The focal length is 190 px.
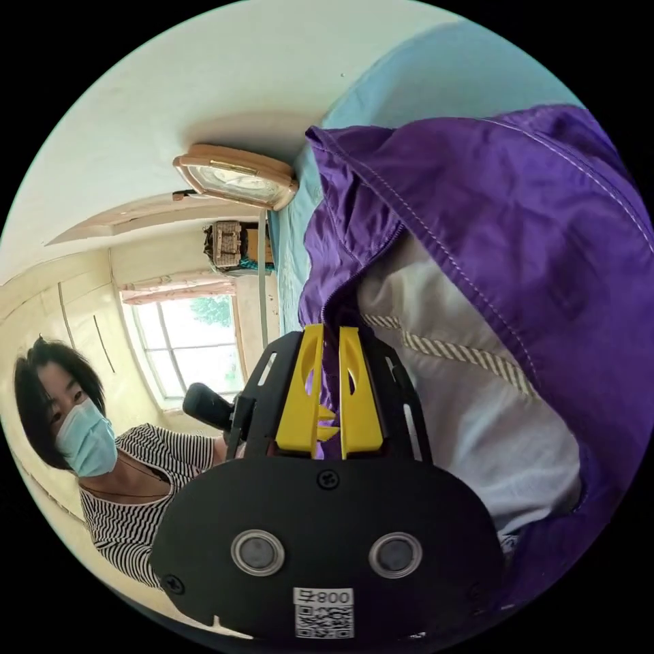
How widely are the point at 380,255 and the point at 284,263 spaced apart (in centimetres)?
54.0

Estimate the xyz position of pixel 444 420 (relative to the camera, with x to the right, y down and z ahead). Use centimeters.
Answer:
(6.8, 5.2, 9.6)

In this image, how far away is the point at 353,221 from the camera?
154 mm

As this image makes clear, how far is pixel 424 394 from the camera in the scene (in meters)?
0.11

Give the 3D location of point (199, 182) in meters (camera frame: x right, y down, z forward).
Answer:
(-0.391, -0.449, 0.382)

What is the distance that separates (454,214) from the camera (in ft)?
0.21

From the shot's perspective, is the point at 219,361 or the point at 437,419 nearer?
the point at 437,419

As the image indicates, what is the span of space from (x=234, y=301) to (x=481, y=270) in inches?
100.85

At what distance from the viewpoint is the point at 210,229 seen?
1.40m

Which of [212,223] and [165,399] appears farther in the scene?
[165,399]

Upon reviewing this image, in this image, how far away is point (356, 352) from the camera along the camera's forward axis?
98 mm

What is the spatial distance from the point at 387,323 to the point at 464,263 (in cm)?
8.1

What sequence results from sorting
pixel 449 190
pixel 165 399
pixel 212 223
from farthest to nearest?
pixel 165 399, pixel 212 223, pixel 449 190

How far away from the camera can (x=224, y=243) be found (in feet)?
4.64

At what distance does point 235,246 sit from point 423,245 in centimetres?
178.8

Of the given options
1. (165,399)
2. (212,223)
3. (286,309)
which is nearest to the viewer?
(286,309)

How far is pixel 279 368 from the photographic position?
0.09m

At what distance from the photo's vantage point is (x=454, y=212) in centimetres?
6.3

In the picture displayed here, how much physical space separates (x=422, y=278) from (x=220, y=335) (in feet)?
9.50

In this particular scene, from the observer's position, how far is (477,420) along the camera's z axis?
0.08 m

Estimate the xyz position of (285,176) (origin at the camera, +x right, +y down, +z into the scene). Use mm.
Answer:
(-100, -342, 331)

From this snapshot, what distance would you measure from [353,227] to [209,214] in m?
1.57

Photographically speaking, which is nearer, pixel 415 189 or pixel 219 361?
pixel 415 189
